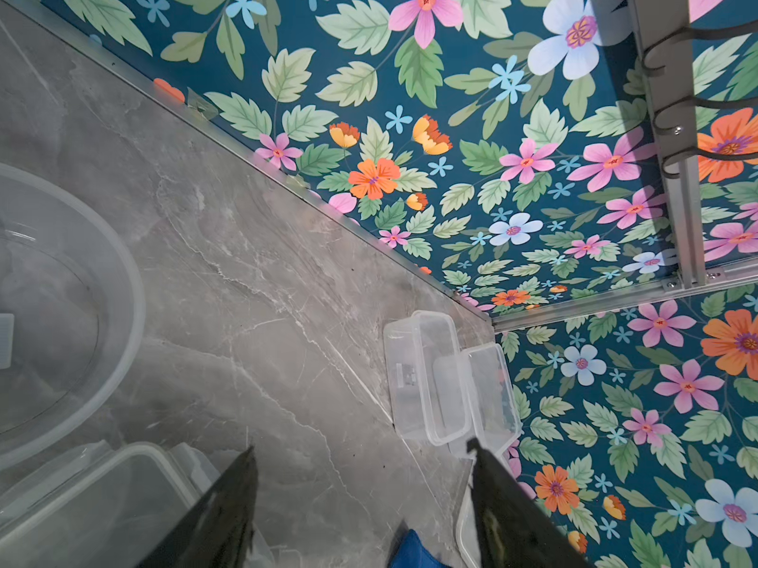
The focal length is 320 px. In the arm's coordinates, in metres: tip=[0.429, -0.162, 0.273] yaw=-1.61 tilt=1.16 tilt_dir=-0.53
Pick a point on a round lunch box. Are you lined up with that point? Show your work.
Round lunch box: pixel (30, 315)
Where the gripper would land, going straight down: (134, 463)
Gap right in the image ≈ -0.091 m
Gap up in the image ≈ 0.090 m
Image right, in the arm's axes = (cos(yaw), sin(yaw)) = (cos(-1.61), sin(-1.61)) = (-0.039, -0.999)
Image up, in the arm's axes = (-sin(yaw), cos(yaw)) = (0.999, -0.039)
Move = gap right * image right + gap up * image up = -0.091 * (-0.039, -0.999) + 0.090 * (0.999, -0.039) = (0.093, 0.087) m
Goal = tip + move = (0.429, -0.162) + (0.093, 0.087) = (0.522, -0.075) m
Length of the move = sqrt(0.093^2 + 0.087^2) = 0.127 m
Lined up (within 0.02 m)? 0.127 >= 0.02, so no
